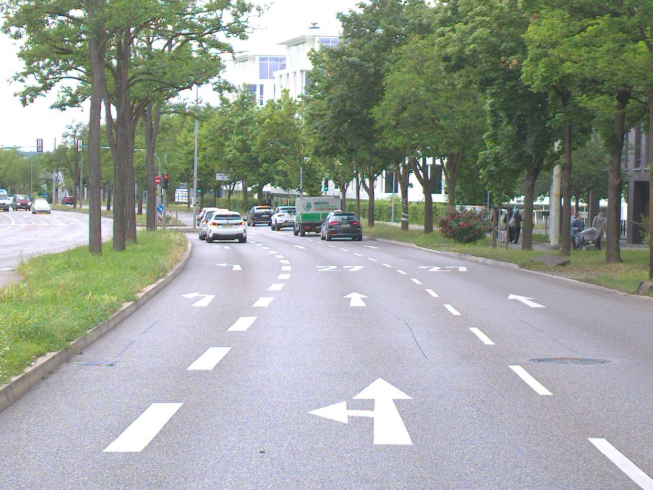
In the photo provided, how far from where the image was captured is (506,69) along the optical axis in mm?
52775

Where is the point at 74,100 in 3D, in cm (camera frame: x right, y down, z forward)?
(-916, -522, 6533)

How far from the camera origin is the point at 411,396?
610 inches

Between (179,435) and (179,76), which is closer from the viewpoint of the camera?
(179,435)

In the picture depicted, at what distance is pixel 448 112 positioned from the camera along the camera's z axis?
74839 millimetres

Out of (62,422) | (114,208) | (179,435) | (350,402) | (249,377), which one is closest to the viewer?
(179,435)

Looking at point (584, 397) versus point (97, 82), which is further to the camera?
point (97, 82)

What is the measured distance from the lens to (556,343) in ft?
71.6

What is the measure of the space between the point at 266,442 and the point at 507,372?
19.6 feet

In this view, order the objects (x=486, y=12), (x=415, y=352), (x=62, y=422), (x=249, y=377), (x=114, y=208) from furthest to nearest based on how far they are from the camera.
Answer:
(x=486, y=12) → (x=114, y=208) → (x=415, y=352) → (x=249, y=377) → (x=62, y=422)

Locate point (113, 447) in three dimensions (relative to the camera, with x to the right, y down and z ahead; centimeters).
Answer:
(-141, 133, 1189)

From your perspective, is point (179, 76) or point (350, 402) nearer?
point (350, 402)

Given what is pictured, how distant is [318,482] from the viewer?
1044 centimetres

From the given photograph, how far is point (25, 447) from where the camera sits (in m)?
12.1

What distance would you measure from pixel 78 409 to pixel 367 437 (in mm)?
2855

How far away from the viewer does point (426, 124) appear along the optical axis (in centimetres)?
7576

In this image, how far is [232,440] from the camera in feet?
40.9

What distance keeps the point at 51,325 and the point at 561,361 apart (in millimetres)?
5431

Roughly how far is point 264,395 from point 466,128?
6003 cm

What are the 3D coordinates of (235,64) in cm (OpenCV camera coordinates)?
(-269, -530, 5320)

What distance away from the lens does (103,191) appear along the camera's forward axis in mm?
44994

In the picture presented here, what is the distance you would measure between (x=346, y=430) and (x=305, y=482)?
8.47 feet

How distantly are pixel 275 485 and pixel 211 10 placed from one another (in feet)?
137
